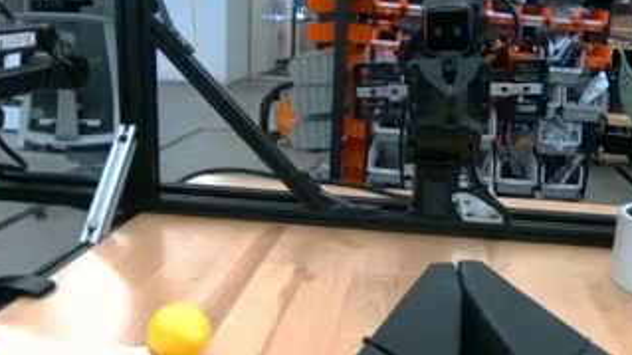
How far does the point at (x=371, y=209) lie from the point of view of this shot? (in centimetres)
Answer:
75
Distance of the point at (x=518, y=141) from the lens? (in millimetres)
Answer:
2119
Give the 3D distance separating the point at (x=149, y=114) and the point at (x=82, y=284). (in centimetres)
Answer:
24
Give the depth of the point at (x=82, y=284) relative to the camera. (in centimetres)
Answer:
59
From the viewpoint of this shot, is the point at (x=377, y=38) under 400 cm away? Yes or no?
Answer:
Yes
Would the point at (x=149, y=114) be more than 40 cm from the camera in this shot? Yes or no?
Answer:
Yes
